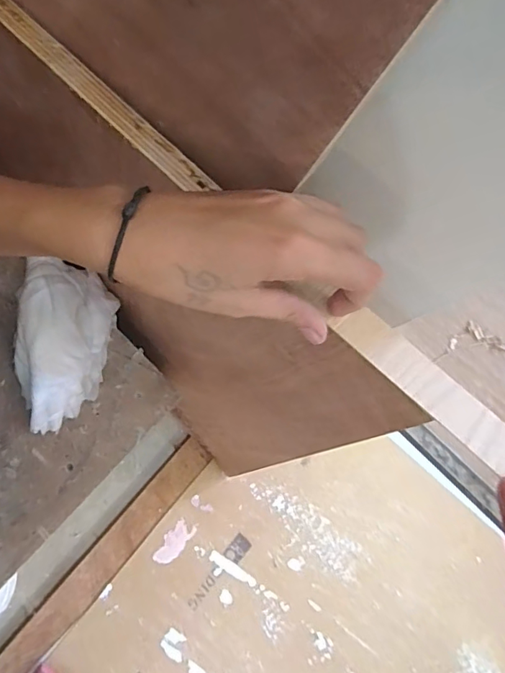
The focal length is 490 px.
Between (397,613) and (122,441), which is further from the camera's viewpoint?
(397,613)

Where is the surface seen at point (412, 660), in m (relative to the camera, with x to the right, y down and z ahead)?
(0.155, 0.343, 0.644)

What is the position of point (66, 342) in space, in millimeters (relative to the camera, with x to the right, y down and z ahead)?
(-168, 3, 407)

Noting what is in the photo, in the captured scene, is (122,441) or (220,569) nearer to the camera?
(122,441)

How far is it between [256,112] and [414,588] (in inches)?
23.43

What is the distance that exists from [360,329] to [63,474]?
0.971ft

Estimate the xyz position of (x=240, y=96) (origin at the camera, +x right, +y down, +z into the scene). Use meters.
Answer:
(-0.009, -0.131, 0.252)

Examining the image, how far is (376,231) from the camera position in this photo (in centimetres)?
31.8

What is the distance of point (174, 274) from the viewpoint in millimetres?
224

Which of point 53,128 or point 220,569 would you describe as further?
point 220,569

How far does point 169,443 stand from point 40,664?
0.860 feet

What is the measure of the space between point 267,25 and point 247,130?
0.198ft

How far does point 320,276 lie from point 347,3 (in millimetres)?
112

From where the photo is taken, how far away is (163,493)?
23.78 inches

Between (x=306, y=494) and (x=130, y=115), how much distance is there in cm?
50.2

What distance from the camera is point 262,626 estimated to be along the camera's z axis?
0.608m

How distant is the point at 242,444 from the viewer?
1.693 ft

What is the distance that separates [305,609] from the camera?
0.625m

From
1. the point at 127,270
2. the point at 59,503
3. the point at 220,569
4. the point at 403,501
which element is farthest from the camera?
the point at 403,501

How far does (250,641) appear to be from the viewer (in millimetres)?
603

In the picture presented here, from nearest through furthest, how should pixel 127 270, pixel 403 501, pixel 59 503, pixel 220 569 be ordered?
pixel 127 270
pixel 59 503
pixel 220 569
pixel 403 501

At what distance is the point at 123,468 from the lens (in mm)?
613

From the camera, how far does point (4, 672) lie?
520mm
